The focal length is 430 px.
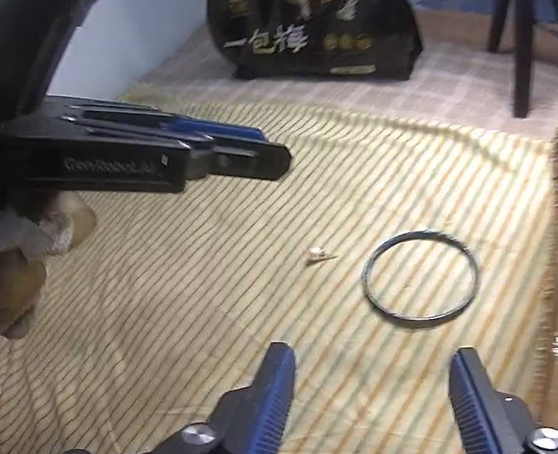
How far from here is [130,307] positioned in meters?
0.314

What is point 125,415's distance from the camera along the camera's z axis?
254mm

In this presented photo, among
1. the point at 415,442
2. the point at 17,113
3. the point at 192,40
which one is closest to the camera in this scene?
the point at 17,113

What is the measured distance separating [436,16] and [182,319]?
0.482m

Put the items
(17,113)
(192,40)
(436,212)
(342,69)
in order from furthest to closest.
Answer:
(192,40) > (342,69) > (436,212) > (17,113)

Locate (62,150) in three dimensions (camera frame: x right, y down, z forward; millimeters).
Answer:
(-75, -26, 134)

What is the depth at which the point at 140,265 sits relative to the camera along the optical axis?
34.0 centimetres

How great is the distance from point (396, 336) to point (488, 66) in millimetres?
314

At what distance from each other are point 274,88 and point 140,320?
0.961 feet

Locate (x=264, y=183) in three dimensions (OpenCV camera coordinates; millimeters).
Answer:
(-12, -36, 358)

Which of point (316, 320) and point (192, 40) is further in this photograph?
point (192, 40)

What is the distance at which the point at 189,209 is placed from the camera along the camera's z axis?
36.6 cm

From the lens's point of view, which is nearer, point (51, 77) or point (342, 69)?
point (51, 77)

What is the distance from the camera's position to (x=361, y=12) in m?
0.378

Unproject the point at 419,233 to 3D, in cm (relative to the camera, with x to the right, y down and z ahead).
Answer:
(9.0, 0.4, 26.9)

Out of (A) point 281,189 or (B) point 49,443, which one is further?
(A) point 281,189

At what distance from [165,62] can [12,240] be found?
567 millimetres

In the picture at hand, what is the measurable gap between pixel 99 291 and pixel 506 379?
307mm

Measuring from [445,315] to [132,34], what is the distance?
0.615m

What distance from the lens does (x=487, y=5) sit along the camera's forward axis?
51.8cm

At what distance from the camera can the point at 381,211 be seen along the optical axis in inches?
11.59

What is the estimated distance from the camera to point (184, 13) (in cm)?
66.2

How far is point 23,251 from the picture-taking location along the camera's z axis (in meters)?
0.156
